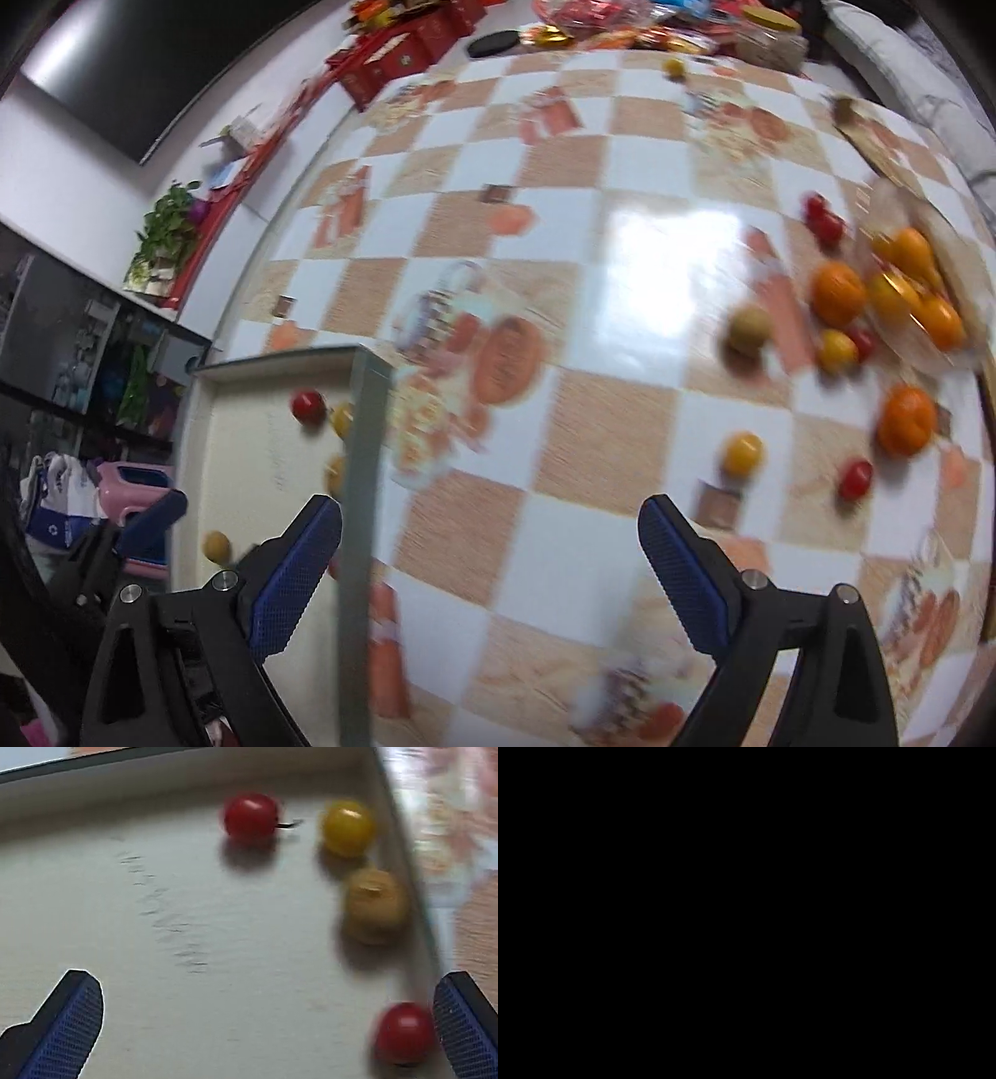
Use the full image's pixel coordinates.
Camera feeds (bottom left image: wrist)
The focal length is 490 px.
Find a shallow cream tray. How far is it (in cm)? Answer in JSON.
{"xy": [8, 810], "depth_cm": 21.0}
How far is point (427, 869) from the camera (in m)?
0.203
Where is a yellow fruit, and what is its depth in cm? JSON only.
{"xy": [348, 825], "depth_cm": 19.4}
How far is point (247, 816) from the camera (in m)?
0.196
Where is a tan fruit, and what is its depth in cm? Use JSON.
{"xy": [375, 907], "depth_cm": 16.9}
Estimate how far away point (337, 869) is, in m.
0.201
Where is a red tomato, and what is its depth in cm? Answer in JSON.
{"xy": [251, 819], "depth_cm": 19.6}
